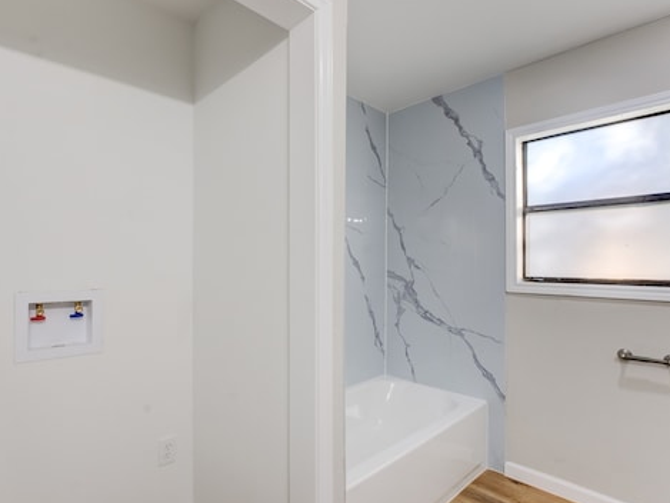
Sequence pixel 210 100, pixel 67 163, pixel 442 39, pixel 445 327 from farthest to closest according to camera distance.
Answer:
1. pixel 445 327
2. pixel 442 39
3. pixel 210 100
4. pixel 67 163

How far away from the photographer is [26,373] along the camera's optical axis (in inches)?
51.2

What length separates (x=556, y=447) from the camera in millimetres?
2251

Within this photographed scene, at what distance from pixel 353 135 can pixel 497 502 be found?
2358 millimetres

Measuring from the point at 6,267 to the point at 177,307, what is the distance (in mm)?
693

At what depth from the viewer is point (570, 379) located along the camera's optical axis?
7.31 feet

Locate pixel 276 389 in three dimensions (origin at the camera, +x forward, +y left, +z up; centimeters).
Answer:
(140, 22, -52)

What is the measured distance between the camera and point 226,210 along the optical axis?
1633 mm

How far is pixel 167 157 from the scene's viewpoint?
5.70 ft

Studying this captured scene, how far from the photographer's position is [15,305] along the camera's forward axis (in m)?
1.27

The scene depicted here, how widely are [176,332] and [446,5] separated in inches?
76.1

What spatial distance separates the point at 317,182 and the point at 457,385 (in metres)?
1.95

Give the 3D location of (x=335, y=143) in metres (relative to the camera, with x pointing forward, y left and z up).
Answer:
(1.30, 0.01, 0.36)

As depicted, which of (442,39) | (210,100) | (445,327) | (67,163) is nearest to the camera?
(67,163)

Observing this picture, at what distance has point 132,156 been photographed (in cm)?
161

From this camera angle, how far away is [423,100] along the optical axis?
9.24ft

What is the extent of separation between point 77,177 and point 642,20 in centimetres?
267

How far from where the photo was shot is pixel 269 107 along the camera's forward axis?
1.47m

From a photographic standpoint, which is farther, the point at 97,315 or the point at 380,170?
the point at 380,170

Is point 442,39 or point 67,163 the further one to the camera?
point 442,39

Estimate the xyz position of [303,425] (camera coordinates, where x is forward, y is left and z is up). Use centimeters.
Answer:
(128, 11, -59)

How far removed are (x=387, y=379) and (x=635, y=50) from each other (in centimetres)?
234

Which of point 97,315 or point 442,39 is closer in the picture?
point 97,315
